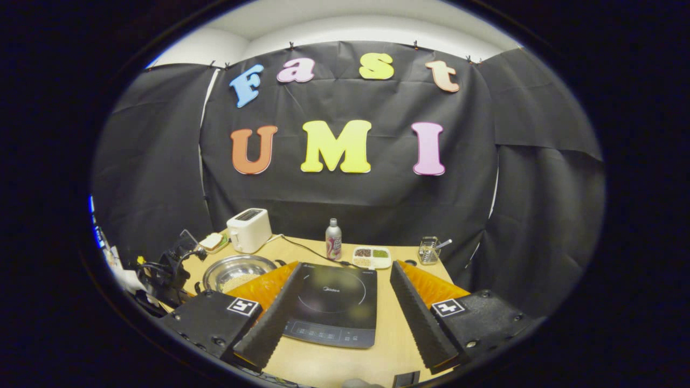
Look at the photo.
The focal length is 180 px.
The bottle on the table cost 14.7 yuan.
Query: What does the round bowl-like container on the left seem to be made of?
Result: It looks like shiny metal, possibly stainless steel.
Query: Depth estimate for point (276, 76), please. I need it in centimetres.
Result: Approximately 76.9 cm.
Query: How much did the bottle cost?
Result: The bottle cost 14.7 yuan.
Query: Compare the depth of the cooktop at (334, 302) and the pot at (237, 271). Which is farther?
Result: That would be the pot.
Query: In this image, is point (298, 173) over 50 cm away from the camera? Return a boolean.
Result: true
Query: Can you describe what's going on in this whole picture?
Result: A wide, round fisheye view shows a light wooden table set up with kitchen items, including a flat black cooktop, a shiny metal bowl, a white appliance and a bottle. Two gripper fingers with orange parts reach in from the bottom. Behind the table, black cloth is hung with big colourful letters spelling "Fast UMI".
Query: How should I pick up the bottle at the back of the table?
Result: Grip it gently around the middle and keep it upright so it doesn't tip or spill.
